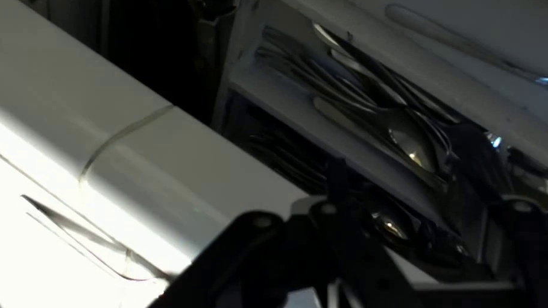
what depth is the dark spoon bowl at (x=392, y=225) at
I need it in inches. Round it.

I'd say 13 inches.

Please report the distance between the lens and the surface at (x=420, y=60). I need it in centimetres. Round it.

Depth: 26 centimetres.

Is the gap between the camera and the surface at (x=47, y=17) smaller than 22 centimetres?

No.

